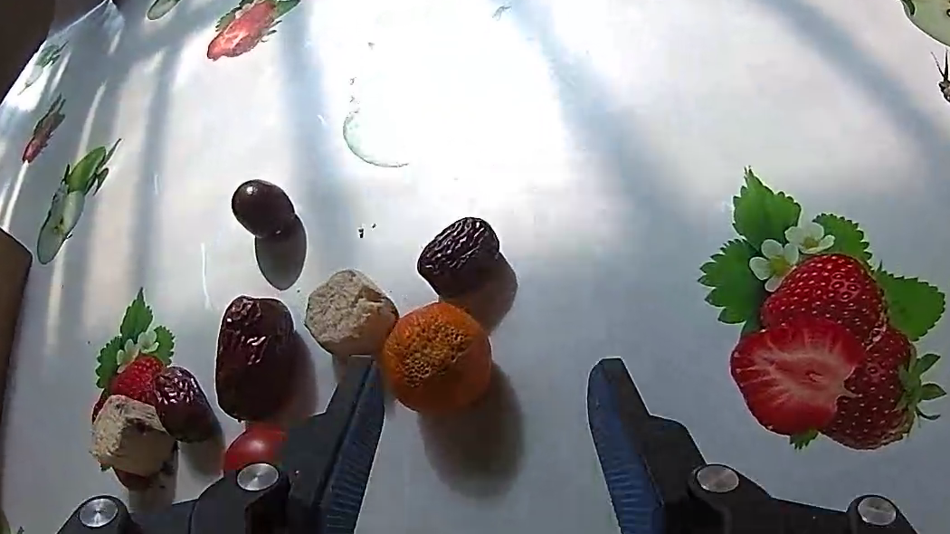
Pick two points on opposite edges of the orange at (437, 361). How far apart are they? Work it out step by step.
Physical size ≈ 3.0 cm
Opposite edges: (419, 307), (453, 409)
Size in pixels = √((453 - 419)² + (409 - 307)²) = 108 px
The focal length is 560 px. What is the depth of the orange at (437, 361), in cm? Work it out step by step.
Depth = focal length × physical size / size in pixels = 560 × 3.0 / 108 = 15.6 cm
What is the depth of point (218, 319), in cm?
20.9
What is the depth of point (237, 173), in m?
0.252
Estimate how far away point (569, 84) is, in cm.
21.6
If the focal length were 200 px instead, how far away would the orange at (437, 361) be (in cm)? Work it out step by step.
Depth = focal length × physical size / size in pixels = 200 × 3.0 / 108 = 5.6 cm
